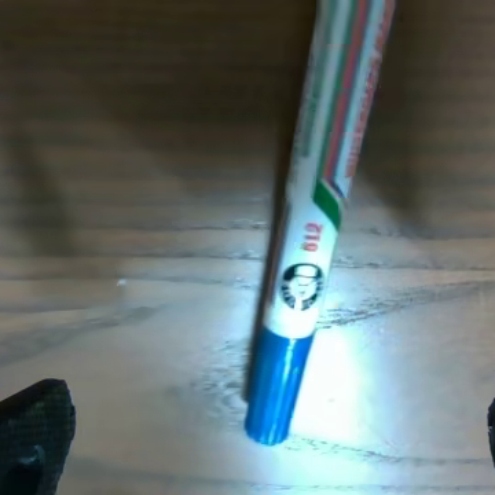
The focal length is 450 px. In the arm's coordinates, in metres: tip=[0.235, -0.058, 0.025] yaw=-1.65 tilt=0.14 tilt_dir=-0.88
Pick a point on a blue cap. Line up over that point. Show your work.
Blue cap: pixel (290, 360)
Spot straight below the gripper: (262, 340)
Gap right in the picture ~ 0.007 m
Gap up in the picture ~ -0.005 m
Picture right, in the arm's axes = (cos(yaw), sin(yaw)) = (cos(-1.65), sin(-1.65)) = (-0.079, -0.997)
Picture up, in the arm's axes = (-sin(yaw), cos(yaw)) = (0.997, -0.079)
Move = gap right * picture right + gap up * picture up = 0.007 * (-0.079, -0.997) + (-0.005) * (0.997, -0.079) = (-0.006, -0.007) m
Target = tip + move = (0.235, -0.058) + (-0.006, -0.007) = (0.229, -0.065) m
Length of the move = sqrt((-0.006)**2 + (-0.007)**2) = 0.009 m
Already lined up (within 0.02 m)? 0.009 < 0.02, so yes
